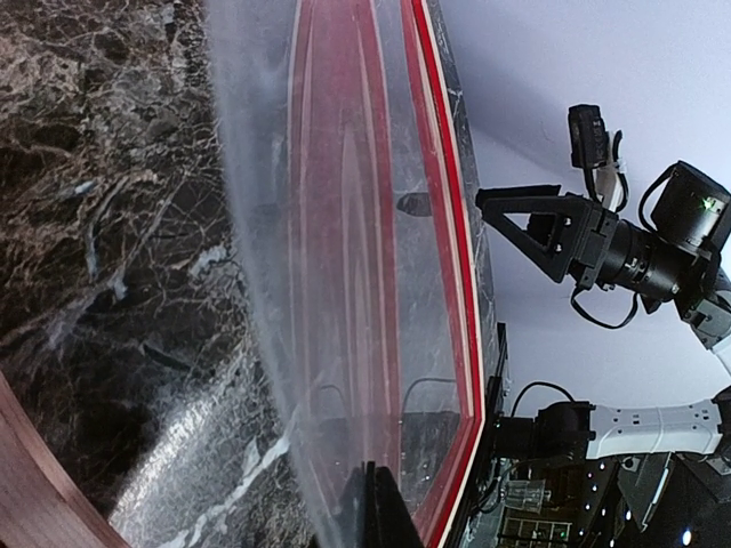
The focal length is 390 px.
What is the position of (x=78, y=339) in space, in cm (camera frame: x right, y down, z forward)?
(-6.3, 1.5, 7.3)

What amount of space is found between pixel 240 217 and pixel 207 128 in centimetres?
3.0

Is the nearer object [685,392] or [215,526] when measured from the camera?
[215,526]

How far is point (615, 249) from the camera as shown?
272 mm

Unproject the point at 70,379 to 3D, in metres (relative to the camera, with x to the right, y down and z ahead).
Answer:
(-0.064, 0.023, 0.070)

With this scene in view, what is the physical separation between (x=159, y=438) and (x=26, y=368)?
1.64 inches

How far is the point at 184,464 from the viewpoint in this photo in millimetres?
96

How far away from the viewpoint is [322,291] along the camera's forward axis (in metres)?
0.162

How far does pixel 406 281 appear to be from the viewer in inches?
9.59

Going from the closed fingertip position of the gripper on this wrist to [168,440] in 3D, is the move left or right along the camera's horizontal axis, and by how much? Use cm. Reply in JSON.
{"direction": "left", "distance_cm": 5.4}

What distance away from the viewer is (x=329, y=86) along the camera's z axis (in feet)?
0.554

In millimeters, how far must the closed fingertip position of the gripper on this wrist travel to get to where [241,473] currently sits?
48

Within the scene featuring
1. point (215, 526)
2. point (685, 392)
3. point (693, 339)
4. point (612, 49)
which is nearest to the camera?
point (215, 526)

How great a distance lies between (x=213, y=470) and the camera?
0.105 metres

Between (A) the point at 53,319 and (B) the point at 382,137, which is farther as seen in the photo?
(B) the point at 382,137

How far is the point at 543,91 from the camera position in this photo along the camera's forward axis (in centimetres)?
46.0

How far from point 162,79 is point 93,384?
8.2 cm

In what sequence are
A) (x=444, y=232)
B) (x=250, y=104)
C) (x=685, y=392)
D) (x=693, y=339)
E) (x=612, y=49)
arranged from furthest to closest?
1. (x=685, y=392)
2. (x=693, y=339)
3. (x=612, y=49)
4. (x=444, y=232)
5. (x=250, y=104)

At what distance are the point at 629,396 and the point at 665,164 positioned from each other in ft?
1.490

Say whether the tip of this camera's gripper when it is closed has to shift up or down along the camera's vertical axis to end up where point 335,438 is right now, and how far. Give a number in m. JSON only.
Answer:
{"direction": "down", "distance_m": 0.020}

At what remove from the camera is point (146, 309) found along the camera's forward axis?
91 mm

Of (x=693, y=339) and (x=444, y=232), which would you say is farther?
(x=693, y=339)

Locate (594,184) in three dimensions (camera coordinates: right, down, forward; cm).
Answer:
(19.7, -7.5, 27.6)

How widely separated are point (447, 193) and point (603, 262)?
144 mm

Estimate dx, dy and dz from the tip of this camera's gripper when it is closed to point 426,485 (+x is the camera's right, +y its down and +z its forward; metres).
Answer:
(0.054, 0.114, 0.186)

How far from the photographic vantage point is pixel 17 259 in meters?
0.060

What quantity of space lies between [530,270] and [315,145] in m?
0.536
